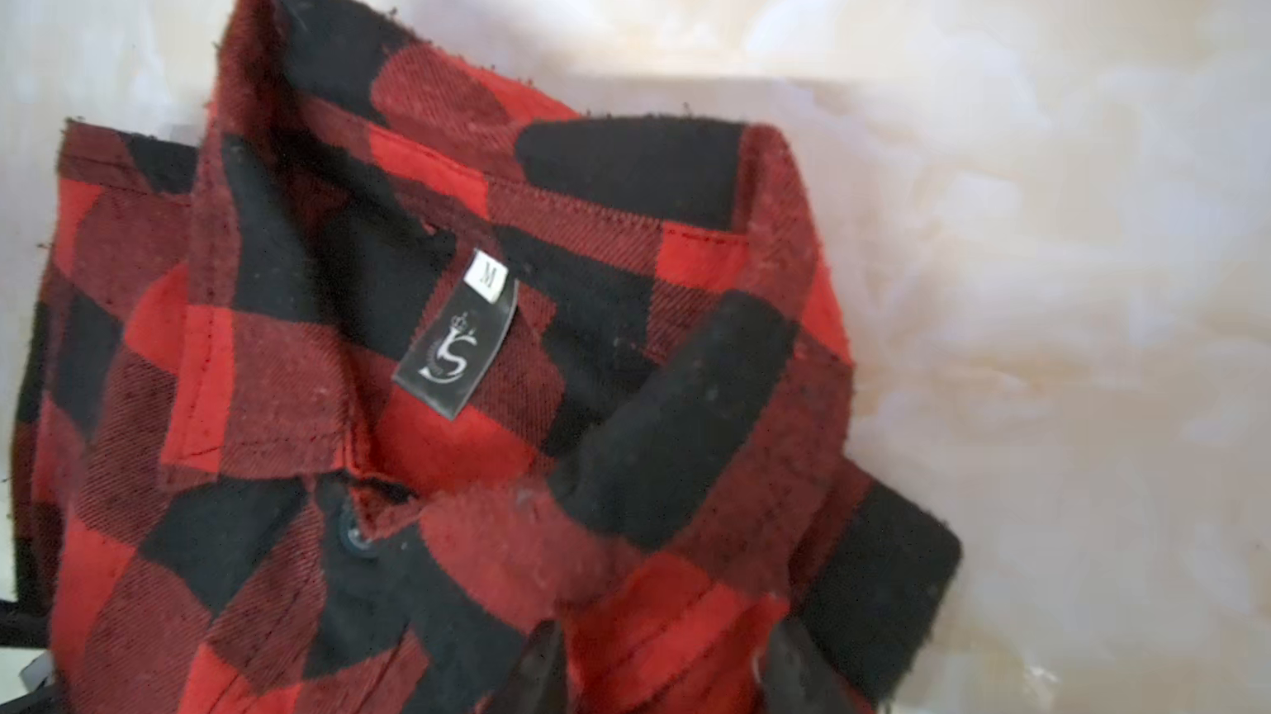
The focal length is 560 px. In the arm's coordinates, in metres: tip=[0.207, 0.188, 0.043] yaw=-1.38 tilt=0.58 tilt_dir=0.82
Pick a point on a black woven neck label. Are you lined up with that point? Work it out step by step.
Black woven neck label: at (457, 344)
Going straight down, the gripper lands at: (654, 651)
Offset right in the picture: about -0.057 m
Offset up in the picture: about 0.048 m
Picture right, in the arm's axes = (cos(yaw), sin(yaw)) = (cos(-1.38), sin(-1.38)) = (0.190, -0.982)
Picture up, in the arm's axes = (-sin(yaw), cos(yaw)) = (0.982, 0.190)
Move = offset right * picture right + offset up * picture up = -0.057 * (0.190, -0.982) + 0.048 * (0.982, 0.190) = (0.036, 0.065) m
New position = tip + move = (0.207, 0.188) + (0.036, 0.065) = (0.243, 0.253) m
Length of the move = sqrt(0.036^2 + 0.065^2) = 0.074 m
Lined up (within 0.02 m)? 0.074 >= 0.02, so no
